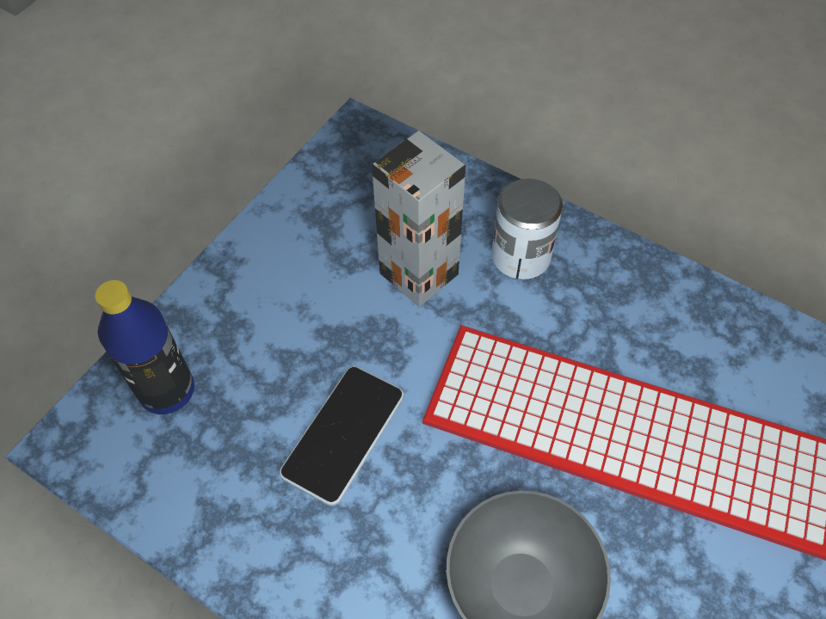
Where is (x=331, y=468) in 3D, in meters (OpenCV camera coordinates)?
(-0.087, 0.171, 0.902)

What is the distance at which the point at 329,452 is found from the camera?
0.912 meters

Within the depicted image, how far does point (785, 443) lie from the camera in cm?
90.4

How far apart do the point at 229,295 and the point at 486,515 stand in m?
0.417

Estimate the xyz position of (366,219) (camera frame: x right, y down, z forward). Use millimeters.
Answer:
(-61, -116, 1090)

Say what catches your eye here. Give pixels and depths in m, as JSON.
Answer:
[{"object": "can", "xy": [526, 228], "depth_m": 0.947}, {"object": "box", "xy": [418, 216], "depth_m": 0.867}]

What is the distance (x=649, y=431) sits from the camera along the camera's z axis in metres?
0.916

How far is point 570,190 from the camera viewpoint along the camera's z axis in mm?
1921

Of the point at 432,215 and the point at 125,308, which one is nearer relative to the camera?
the point at 125,308

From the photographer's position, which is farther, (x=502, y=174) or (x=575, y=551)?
(x=502, y=174)

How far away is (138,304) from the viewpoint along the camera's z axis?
0.822 m

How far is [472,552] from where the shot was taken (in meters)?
0.843

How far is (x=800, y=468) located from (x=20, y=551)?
4.224 feet

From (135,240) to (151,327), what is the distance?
43.23 inches

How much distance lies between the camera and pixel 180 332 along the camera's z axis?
3.290ft

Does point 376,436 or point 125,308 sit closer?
point 125,308

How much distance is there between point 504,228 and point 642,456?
0.969 ft

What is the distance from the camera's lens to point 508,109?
2.056 meters
